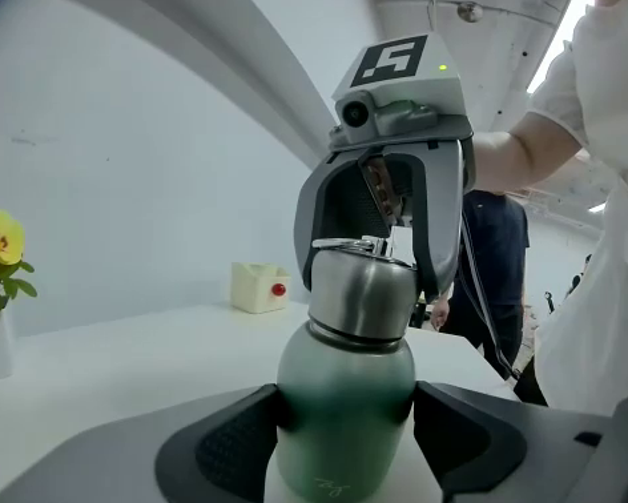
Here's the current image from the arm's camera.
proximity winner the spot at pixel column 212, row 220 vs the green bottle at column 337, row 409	the green bottle at column 337, row 409
